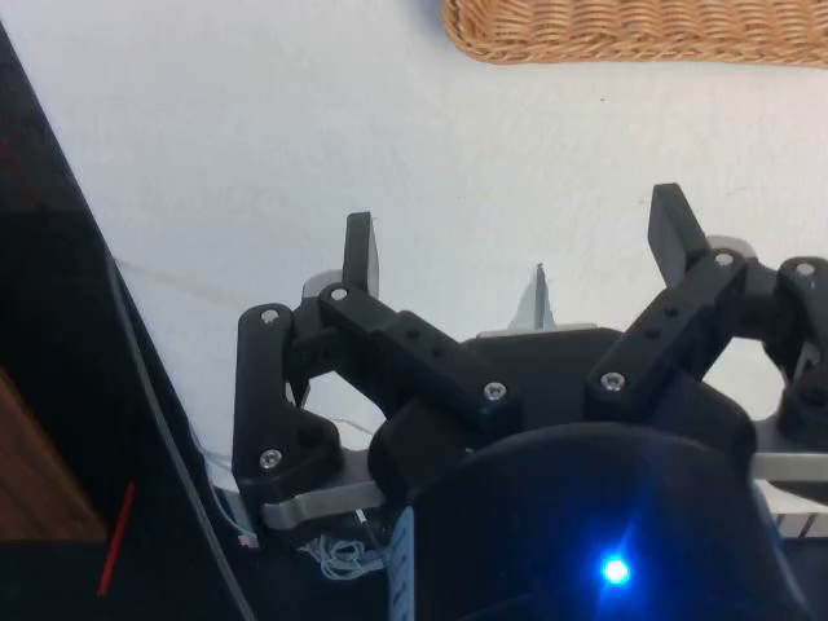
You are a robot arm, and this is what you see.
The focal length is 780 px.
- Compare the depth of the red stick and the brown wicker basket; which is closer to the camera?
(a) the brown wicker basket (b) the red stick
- a
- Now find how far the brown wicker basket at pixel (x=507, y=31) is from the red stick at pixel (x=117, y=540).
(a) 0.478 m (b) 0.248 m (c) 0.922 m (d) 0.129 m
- c
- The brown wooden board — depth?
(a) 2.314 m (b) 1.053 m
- b
